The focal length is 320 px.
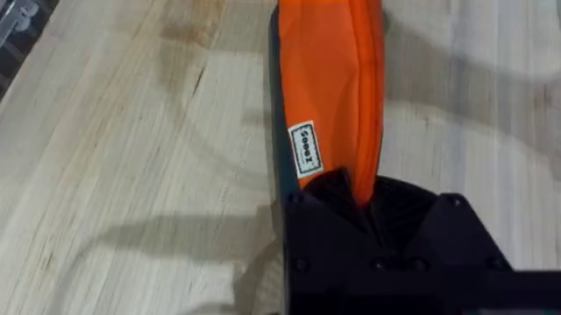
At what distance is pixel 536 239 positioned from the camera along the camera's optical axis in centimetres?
27.9

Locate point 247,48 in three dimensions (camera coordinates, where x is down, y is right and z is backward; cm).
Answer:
(-10.3, -2.8, -29.3)

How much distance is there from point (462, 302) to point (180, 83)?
0.824 feet

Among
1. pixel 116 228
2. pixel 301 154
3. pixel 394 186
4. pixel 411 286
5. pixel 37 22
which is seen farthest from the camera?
pixel 37 22

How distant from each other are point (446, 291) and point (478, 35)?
0.34 metres

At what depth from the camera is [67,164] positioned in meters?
0.24

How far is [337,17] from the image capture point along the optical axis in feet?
0.66

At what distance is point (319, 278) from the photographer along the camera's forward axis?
4.35 inches

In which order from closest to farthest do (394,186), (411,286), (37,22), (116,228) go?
(411,286)
(394,186)
(116,228)
(37,22)

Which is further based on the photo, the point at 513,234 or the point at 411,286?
the point at 513,234

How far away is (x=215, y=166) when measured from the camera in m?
0.26

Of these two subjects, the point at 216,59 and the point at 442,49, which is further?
the point at 442,49

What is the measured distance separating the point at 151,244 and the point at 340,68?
0.18 meters

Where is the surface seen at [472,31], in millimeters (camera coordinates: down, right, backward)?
(-139, 206, -340)

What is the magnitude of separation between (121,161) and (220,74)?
109 mm

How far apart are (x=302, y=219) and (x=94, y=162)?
0.607 ft

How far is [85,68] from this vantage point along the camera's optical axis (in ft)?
0.87

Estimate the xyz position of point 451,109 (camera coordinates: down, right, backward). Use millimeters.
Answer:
(-49, 166, -306)

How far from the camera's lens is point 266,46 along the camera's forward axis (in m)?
0.30

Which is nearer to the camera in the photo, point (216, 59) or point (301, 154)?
point (301, 154)

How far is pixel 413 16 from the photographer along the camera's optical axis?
33.4 centimetres

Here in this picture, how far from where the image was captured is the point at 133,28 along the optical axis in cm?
28.3

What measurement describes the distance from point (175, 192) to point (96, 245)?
6.4 cm
